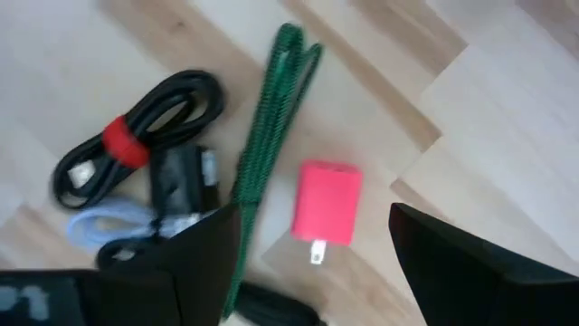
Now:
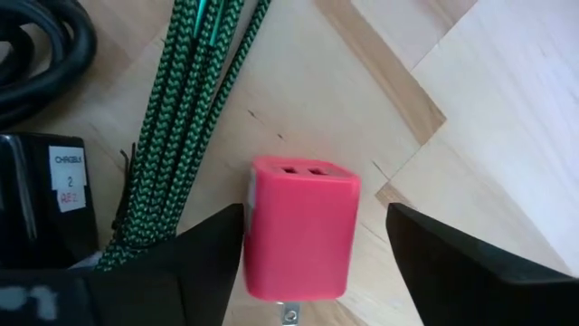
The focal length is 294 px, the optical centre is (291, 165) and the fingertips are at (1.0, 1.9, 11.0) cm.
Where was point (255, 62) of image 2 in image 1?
[309, 102]
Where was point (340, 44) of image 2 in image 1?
[361, 88]
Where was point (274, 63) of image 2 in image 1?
[320, 102]
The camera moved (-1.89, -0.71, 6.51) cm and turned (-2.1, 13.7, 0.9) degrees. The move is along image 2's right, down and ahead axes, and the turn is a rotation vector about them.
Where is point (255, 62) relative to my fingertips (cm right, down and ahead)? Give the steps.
In image 1: (309, 102)
Lens distortion: small
With the camera's turn undone = (309, 102) rotated by (2.1, -13.7, -0.9) degrees = (237, 90)
Shift in y = 90 − 62 = 28 px
Pixels from centre = 90 − 165 = -75 px
Depth = (focal length × move down − pixels from centre × move ahead) ÷ shift = (294 × (-0.71) − (-75) × 6.51) ÷ 28 = (-208.74 − (-488.25)) ÷ 28 = 279.51 ÷ 28 = 10.0 cm
Right of the camera = (x − centre x) × depth ÷ focal length = (255 − 291) × 10.0 ÷ 294 = -1.2 cm
Down from the camera = (y − centre y) × depth ÷ focal length = (62 − 165) × 10.0 ÷ 294 = -3.5 cm
Offset = (right, down, depth) − fingertips = (-1.2, -3.5, 10.0) − (1.0, 1.9, 11.0) = (-2.2, -5.4, -1.0) cm
If I closed now, would that point be between the fingertips? no
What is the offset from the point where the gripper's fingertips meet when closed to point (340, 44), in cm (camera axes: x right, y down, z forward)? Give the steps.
In image 1: (361, 88)
Lens distortion: small
With the camera's turn undone = (361, 88) rotated by (2.1, -13.7, -0.9) degrees = (288, 78)
Shift in x = 288 − 340 = -52 px
Pixels from centre = 288 − 291 = -3 px
Depth = (focal length × move right − pixels from centre × move ahead) ÷ shift = (294 × (-1.89) − (-3) × 6.51) ÷ (-52) = (-555.66 − (-19.53)) ÷ (-52) = -536.13 ÷ (-52) = 10.3 cm
Right of the camera = (x − centre x) × depth ÷ focal length = (340 − 291) × 10.3 ÷ 294 = 1.7 cm
Down from the camera = (y − centre y) × depth ÷ focal length = (44 − 165) × 10.3 ÷ 294 = -4.2 cm
Offset = (right, down, depth) − fingertips = (1.7, -4.2, 10.3) − (1.0, 1.9, 11.0) = (0.7, -6.1, -0.7) cm
If I closed now, would that point be between the fingertips? no
